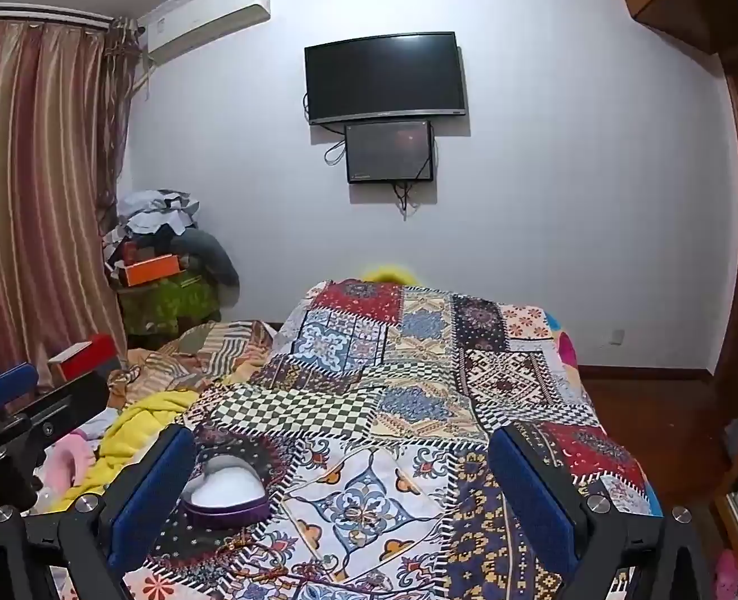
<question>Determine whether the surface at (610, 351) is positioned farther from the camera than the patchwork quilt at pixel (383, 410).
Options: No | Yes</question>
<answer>Yes</answer>
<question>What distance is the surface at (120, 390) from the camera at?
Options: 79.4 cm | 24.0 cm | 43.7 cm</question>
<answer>79.4 cm</answer>
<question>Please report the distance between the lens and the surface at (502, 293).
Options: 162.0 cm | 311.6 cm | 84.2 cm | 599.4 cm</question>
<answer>162.0 cm</answer>
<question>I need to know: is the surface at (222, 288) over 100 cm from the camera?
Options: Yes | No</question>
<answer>Yes</answer>
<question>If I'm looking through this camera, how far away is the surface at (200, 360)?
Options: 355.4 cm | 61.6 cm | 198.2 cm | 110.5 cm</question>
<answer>110.5 cm</answer>
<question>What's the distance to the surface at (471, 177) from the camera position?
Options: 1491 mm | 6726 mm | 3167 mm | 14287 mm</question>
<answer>1491 mm</answer>
